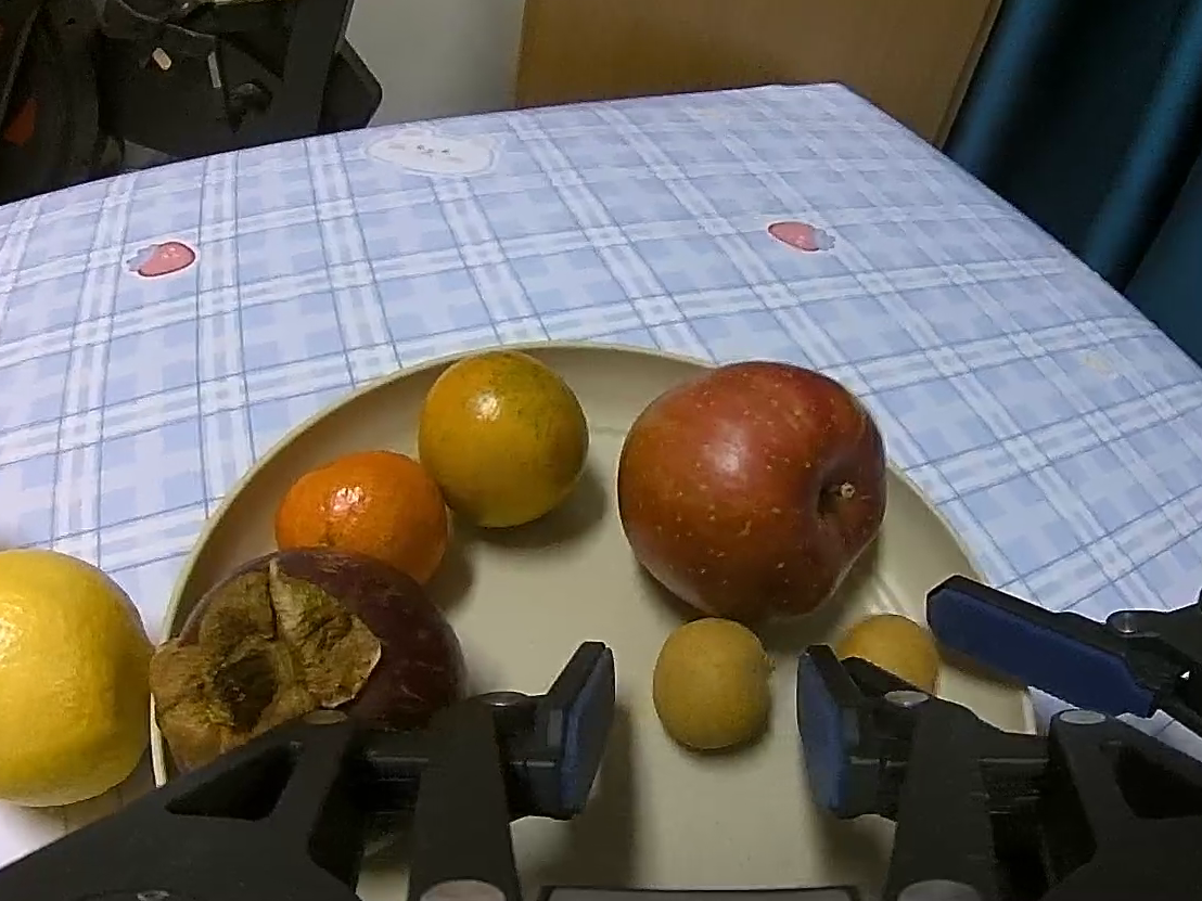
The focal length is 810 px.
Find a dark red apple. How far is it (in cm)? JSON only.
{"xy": [754, 470], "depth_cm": 16.2}
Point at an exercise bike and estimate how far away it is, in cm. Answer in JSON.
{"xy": [78, 15], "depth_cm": 66.9}
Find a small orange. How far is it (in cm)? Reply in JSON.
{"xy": [374, 504], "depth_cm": 15.9}
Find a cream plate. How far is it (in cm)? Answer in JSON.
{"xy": [669, 818], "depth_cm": 16.1}
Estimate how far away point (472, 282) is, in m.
0.28
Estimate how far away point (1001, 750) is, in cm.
9.1
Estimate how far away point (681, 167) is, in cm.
37.1
